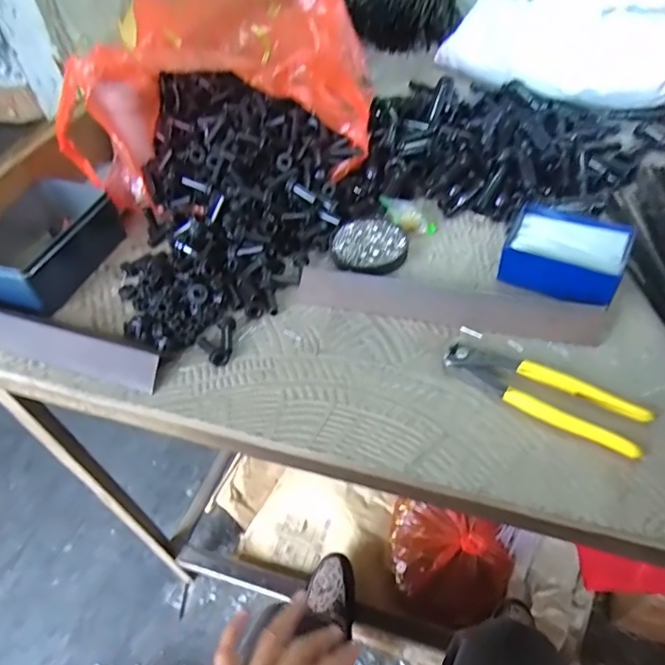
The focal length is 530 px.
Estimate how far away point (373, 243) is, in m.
0.56
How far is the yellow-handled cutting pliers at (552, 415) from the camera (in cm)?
43.3
